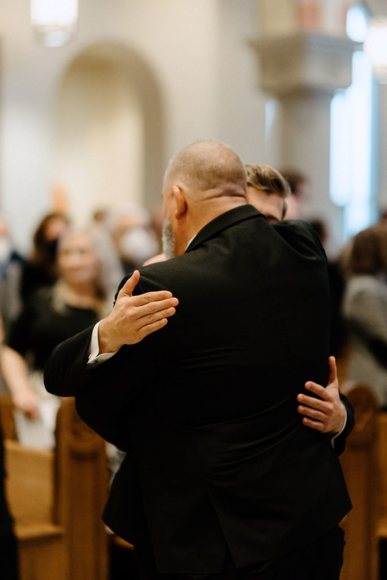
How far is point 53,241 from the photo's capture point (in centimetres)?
623

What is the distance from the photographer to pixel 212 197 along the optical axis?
212cm

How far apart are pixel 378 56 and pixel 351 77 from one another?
0.86 m

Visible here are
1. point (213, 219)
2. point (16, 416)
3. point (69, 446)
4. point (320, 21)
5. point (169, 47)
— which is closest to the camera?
point (213, 219)

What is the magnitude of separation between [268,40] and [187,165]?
7828 mm

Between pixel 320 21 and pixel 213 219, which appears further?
pixel 320 21

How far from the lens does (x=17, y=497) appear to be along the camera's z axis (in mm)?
3613

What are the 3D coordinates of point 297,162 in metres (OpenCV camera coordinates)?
(1.24, -1.51, 9.73)

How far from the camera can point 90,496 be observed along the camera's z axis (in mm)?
3369

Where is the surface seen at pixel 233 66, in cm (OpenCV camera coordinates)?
(56, -313, 1148)

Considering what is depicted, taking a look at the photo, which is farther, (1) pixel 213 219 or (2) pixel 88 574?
(2) pixel 88 574

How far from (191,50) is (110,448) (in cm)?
888

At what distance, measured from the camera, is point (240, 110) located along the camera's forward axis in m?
11.5

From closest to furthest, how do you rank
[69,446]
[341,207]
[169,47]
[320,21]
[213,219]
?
[213,219] → [69,446] → [320,21] → [169,47] → [341,207]

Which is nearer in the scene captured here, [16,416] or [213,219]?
[213,219]

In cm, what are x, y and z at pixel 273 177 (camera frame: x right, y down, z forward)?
(26, -36, 263)

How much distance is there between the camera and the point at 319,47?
9508mm

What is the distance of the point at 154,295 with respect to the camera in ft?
6.10

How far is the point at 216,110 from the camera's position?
1140 centimetres

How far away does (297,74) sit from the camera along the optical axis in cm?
943

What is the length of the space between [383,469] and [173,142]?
8199mm

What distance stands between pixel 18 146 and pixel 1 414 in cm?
660

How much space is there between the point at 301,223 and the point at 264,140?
9892 millimetres
